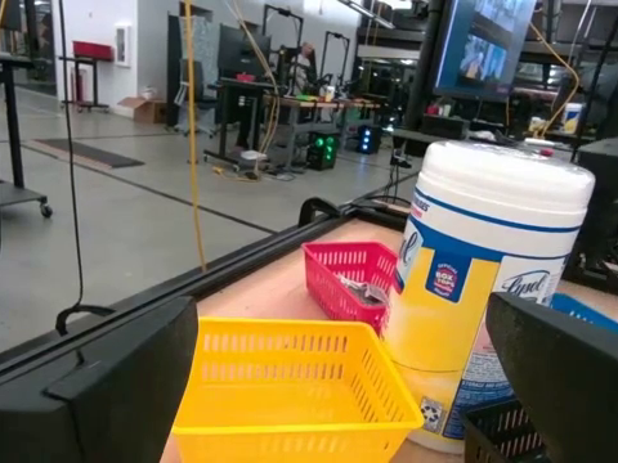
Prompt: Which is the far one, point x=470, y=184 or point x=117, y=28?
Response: The farther one is point x=117, y=28.

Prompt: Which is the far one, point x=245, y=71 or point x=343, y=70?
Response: The farther one is point x=343, y=70.

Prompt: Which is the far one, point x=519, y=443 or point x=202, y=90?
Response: The farther one is point x=202, y=90.

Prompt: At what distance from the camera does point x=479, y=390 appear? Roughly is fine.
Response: 29cm, roughly.

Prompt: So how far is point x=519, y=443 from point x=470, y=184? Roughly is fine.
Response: Looks like 19cm.

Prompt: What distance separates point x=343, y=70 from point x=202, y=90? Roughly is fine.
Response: Looks like 152cm.

